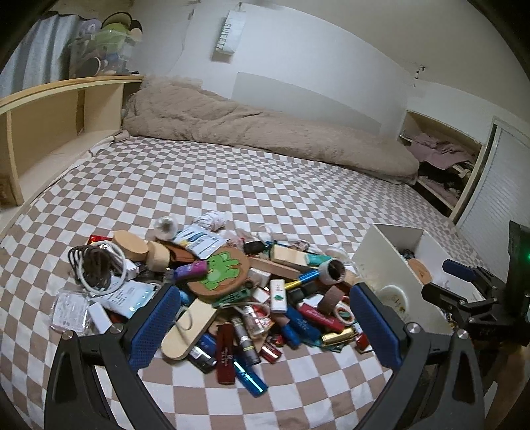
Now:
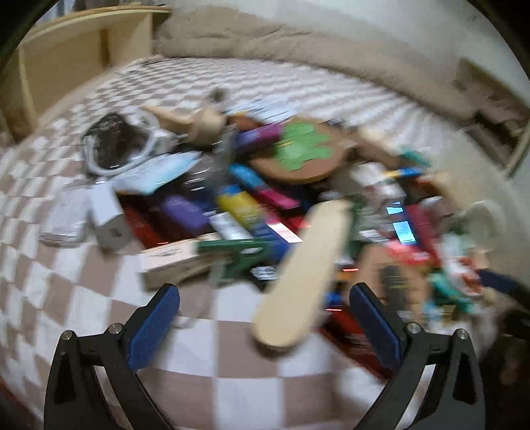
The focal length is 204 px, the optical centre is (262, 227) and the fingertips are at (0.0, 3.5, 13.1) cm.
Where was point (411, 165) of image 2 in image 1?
[314, 270]
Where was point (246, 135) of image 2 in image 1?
[183, 268]
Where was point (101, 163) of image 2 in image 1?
[89, 282]
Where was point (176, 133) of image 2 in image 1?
[138, 262]
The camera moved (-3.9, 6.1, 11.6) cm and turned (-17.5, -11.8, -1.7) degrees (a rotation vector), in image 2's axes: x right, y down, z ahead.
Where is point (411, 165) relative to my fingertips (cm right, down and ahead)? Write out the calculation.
Match in image 1: (314, 270)
Lens distortion: too large to triangulate
Depth by eye: about 22.0 cm
Right of the camera: about 20.9 cm
Down from the camera: about -8.6 cm
From the fingertips = (right, down, depth) - fingertips = (20.9, -8.6, 22.0) - (0.0, 3.5, 13.1) = (20.9, -12.1, 8.9) cm
Between the fingers? no
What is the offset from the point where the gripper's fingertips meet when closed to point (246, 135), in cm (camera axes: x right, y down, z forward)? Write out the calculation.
Match in image 1: (183, 268)
Lens distortion: too large to triangulate
Depth by eye: about 18.3 cm
Right of the camera: about -1.6 cm
Down from the camera: about -8.9 cm
From the fingertips = (right, down, depth) - fingertips = (-1.6, -8.9, 18.3) - (0.0, 3.5, 13.1) = (-1.6, -12.4, 5.2) cm
Between the fingers? no
